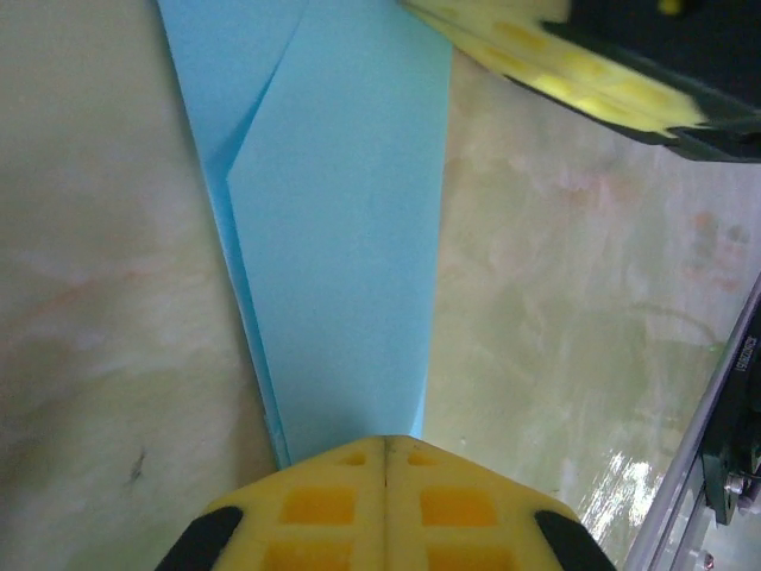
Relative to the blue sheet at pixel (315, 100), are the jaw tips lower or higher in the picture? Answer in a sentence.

The jaw tips are lower in the picture.

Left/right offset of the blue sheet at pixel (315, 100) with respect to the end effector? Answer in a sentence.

Lining my fingers up with the blue sheet at pixel (315, 100) takes a sideways move of 1.3 cm to the left.

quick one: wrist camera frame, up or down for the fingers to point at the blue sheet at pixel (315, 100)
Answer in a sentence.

For the fingers to point right at the blue sheet at pixel (315, 100), the wrist-cam view says move up.

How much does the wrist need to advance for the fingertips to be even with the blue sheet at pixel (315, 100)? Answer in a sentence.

Along the gripper's pointing direction, the blue sheet at pixel (315, 100) lies ahead of the fingertips by 1.9 cm.

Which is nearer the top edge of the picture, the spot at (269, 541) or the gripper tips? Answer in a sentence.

The gripper tips are closer to the top edge than the spot at (269, 541).

